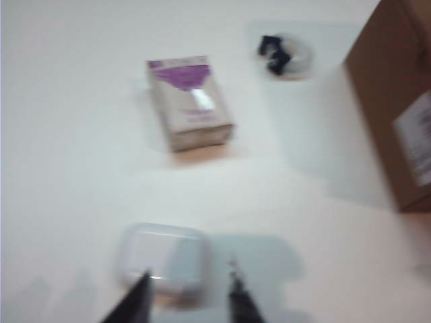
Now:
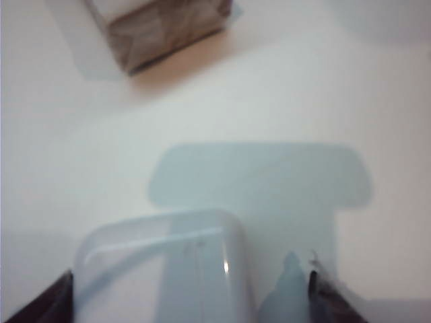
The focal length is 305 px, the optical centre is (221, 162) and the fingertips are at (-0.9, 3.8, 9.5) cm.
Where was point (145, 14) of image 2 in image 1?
[190, 133]
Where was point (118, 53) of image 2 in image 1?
[171, 143]
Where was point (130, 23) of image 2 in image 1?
[182, 134]
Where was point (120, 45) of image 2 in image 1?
[174, 141]
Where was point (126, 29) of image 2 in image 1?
[179, 136]
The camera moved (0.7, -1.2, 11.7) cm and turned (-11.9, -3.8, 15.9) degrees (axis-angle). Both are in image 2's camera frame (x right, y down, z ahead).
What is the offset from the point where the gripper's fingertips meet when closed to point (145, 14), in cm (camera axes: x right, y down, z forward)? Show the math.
In image 1: (190, 133)
Lens distortion: small
Without the rotation = (190, 133) rotated by (11.9, 3.8, -15.9) degrees = (193, 75)
Parallax in y = 75 - 14 = 61 px
Pixels from centre = 75 - 162 = -87 px
Depth = (focal length * move down - pixels from centre * move ahead) / parallax = (305 * (-1.2) - (-87) * 11.7) / 61 = (-366 - (-1017.9)) / 61 = 651.9 / 61 = 10.7 cm
Right of the camera = (x - centre x) * depth / focal length = (145 - 221) * 10.7 / 305 = -2.7 cm
Down from the camera = (y - centre y) * depth / focal length = (14 - 162) * 10.7 / 305 = -5.2 cm
From the fingertips = (right, down, depth) - fingertips = (-2.7, -5.2, 10.7) - (-0.9, 3.8, 9.5) = (-1.8, -9.0, 1.2) cm
Between the fingers? no
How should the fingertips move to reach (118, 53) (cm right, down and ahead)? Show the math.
In image 1: (171, 143)
Lens distortion: small
Without the rotation = (171, 143) rotated by (11.9, 3.8, -15.9) degrees = (178, 91)
Parallax in x = 178 - 118 = 60 px
Pixels from centre = 178 - 221 = -43 px
Depth = (focal length * move right - pixels from centre * move ahead) / parallax = (305 * 0.7 - (-43) * 11.7) / 60 = (213.5 - (-503.1)) / 60 = 716.6 / 60 = 11.9 cm
Right of the camera = (x - centre x) * depth / focal length = (118 - 221) * 11.9 / 305 = -4.0 cm
Down from the camera = (y - centre y) * depth / focal length = (53 - 162) * 11.9 / 305 = -4.3 cm
From the fingertips = (right, down, depth) - fingertips = (-4.0, -4.3, 11.9) - (-0.9, 3.8, 9.5) = (-3.1, -8.1, 2.4) cm
Between the fingers? no
